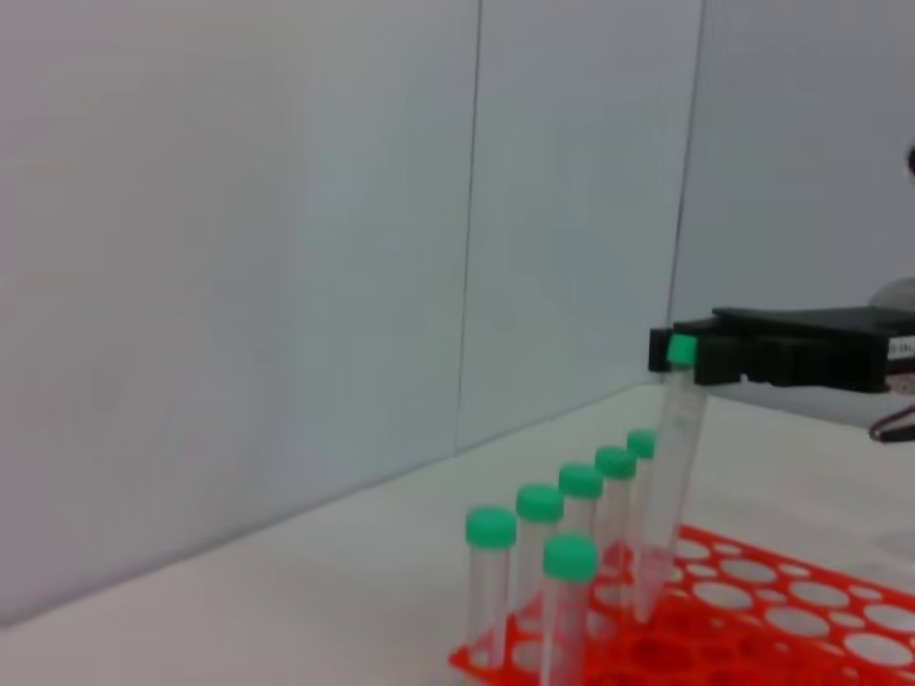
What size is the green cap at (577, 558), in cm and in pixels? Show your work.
Actual size ≈ 2.0 cm
Endpoints: (543, 558), (598, 558)
Size in the image = 598 - 543 = 55 px
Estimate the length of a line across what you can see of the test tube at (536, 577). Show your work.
Actual size ≈ 6.6 cm
Endpoints: (534, 631), (540, 485)
Size in the image = √((540 - 534)² + (631 - 485)²) = 146 px
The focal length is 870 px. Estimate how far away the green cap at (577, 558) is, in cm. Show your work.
Distance from the camera = focal length · actual size / size in the image = 870 · 2.0 / 55 = 31.6 cm
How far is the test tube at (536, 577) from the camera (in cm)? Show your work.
Distance from the camera = focal length · actual size / size in the image = 870 · 6.6 / 146 = 39.3 cm
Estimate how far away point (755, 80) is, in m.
0.893
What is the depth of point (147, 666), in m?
0.434
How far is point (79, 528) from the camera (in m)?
0.489
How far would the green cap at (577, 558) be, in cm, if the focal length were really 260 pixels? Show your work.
Distance from the camera = focal length · actual size / size in the image = 260 · 2.0 / 55 = 9.5 cm
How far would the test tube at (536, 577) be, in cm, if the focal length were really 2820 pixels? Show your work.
Distance from the camera = focal length · actual size / size in the image = 2820 · 6.6 / 146 = 127.5 cm
